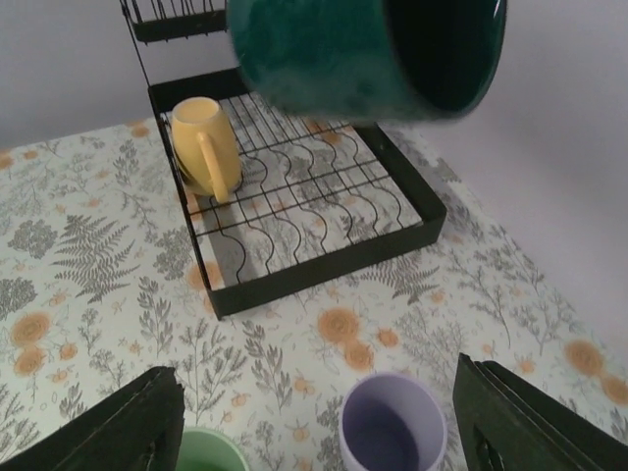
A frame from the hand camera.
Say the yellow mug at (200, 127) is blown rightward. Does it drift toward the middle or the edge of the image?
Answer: The middle.
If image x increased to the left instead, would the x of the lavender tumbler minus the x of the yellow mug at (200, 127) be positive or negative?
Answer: Negative.
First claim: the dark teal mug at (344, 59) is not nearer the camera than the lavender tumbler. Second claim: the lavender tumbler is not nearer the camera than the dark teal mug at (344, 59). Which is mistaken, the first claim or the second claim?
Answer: The first claim.
